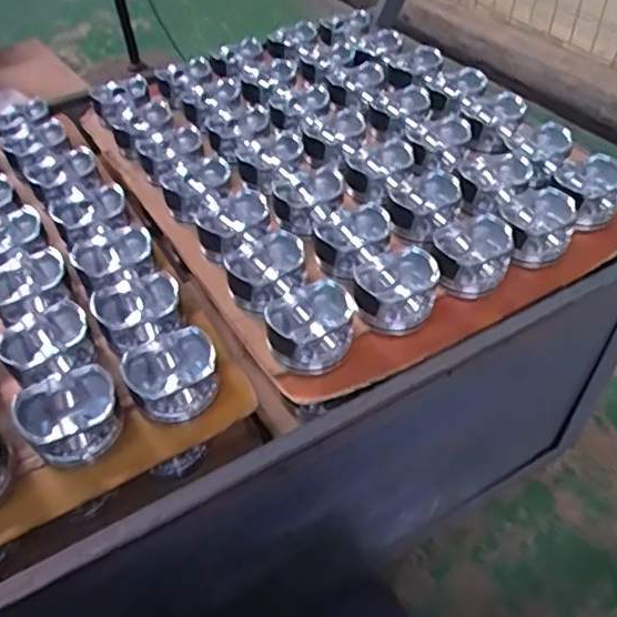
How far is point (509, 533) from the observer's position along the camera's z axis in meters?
1.16

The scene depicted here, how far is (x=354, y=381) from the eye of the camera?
58.8cm

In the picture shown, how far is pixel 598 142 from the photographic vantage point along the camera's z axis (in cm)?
216.2

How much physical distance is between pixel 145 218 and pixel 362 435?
0.43 metres

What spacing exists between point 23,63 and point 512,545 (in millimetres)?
2314

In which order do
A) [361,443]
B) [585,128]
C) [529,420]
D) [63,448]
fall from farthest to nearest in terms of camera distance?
[585,128] > [529,420] > [361,443] > [63,448]

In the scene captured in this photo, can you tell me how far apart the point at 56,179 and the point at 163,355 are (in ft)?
1.12

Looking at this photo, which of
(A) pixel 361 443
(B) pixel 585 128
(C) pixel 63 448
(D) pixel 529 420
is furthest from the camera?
(B) pixel 585 128

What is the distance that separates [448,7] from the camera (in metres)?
2.61

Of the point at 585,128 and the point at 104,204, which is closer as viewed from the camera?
the point at 104,204

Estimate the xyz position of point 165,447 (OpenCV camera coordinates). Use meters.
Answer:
(-0.126, 0.124, 0.544)

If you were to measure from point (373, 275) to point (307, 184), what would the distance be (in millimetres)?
180

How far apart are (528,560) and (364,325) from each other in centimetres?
75.7

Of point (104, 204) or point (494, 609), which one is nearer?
point (104, 204)

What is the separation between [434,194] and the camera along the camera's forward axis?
2.353ft

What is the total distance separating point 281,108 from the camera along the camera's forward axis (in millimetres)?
849

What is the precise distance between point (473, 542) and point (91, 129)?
3.129 feet

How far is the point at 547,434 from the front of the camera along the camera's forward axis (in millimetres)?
955

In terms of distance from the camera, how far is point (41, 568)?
453mm

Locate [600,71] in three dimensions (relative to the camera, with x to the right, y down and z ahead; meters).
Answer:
(1.028, -0.832, 2.187)

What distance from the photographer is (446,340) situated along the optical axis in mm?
620

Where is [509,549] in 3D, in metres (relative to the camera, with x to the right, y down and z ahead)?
(0.378, 0.453, 1.144)
